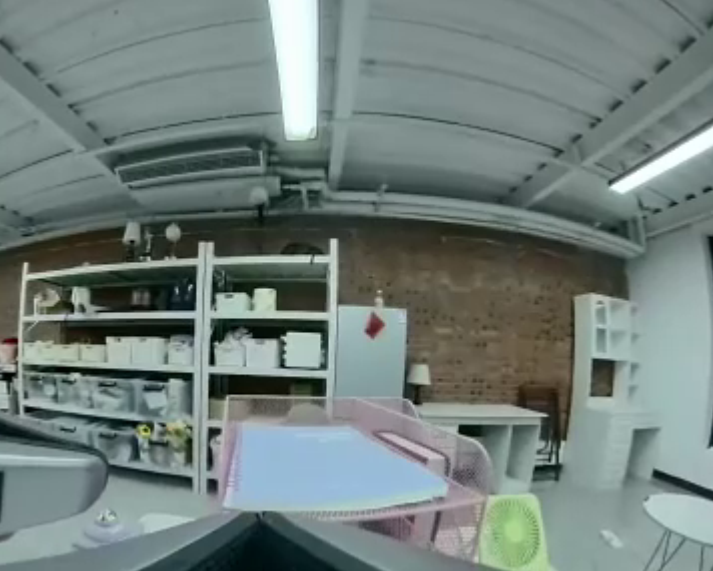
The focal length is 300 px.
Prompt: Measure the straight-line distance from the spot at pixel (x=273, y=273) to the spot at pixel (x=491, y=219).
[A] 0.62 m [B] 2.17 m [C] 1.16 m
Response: B

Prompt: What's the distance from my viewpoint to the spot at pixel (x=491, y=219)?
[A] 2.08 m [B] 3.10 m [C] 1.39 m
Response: B

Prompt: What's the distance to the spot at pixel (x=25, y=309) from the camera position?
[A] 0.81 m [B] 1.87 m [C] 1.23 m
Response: B

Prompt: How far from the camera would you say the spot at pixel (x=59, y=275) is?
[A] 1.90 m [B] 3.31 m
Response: A

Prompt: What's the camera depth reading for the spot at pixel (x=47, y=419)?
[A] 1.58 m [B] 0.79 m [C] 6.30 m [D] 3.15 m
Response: A

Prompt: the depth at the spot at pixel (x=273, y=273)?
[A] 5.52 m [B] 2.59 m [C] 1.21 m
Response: B

